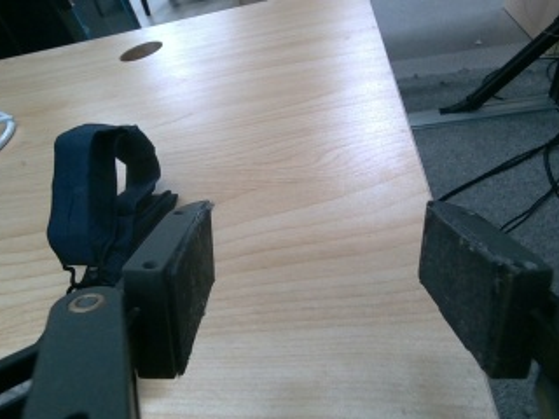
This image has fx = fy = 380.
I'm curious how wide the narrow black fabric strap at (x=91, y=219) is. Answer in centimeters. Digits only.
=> 3.9
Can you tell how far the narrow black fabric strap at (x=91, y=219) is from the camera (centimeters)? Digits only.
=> 15.6
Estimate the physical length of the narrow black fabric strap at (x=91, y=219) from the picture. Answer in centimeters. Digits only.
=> 6.6
